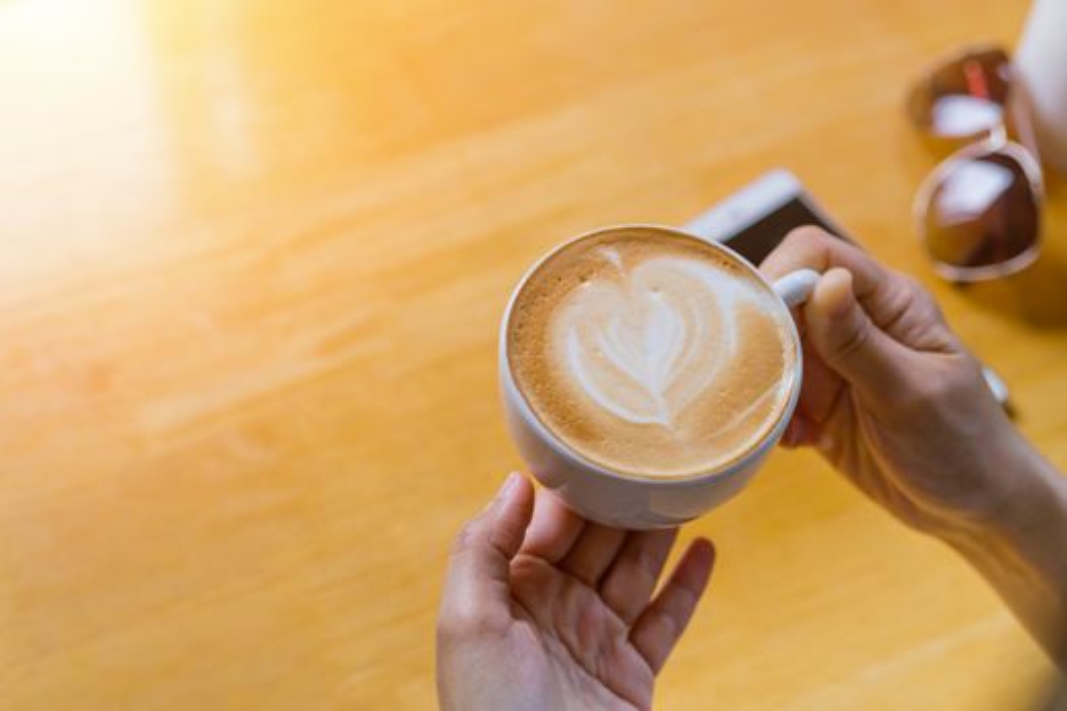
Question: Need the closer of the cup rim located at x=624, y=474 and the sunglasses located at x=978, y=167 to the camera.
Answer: cup rim

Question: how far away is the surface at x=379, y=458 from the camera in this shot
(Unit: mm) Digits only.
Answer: 679

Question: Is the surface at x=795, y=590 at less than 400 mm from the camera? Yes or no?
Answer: no

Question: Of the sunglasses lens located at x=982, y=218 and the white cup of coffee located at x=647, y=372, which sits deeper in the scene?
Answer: sunglasses lens

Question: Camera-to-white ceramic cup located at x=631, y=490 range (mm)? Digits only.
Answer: 542

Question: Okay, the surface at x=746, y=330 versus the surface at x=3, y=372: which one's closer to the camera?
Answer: surface at x=746, y=330

